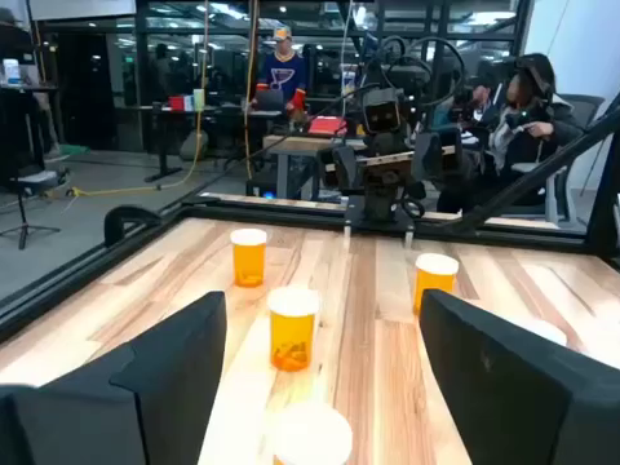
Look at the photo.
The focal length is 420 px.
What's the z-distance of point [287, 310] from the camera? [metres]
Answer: Its depth is about 0.364 m.
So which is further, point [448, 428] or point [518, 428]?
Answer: Point [448, 428] is further.
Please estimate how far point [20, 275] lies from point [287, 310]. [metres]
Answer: That's roughly 2.543 m.
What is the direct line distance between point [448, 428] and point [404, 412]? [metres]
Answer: The distance is about 0.035 m.
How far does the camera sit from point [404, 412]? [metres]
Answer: 0.347 m from the camera.
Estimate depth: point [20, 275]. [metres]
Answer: Roughly 2.296 m.
